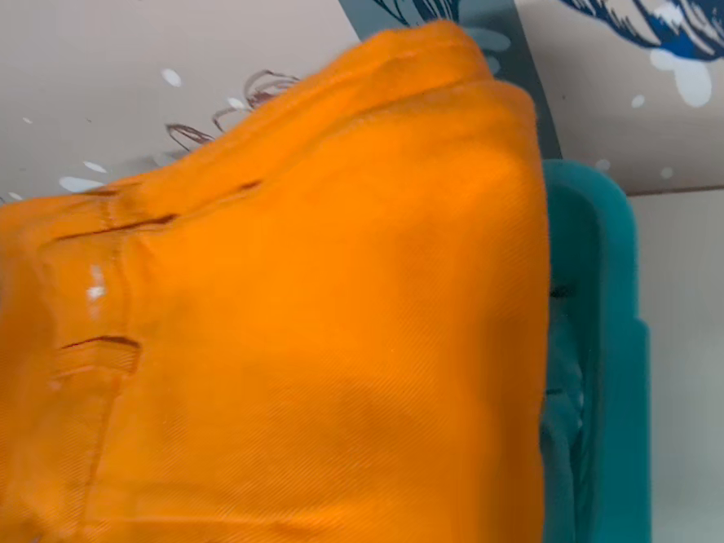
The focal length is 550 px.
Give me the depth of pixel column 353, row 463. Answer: The depth of pixel column 353, row 463 is 17.1 centimetres.
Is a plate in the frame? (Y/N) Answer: N
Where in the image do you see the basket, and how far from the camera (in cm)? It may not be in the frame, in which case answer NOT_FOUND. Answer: column 609, row 368, 16.4 centimetres
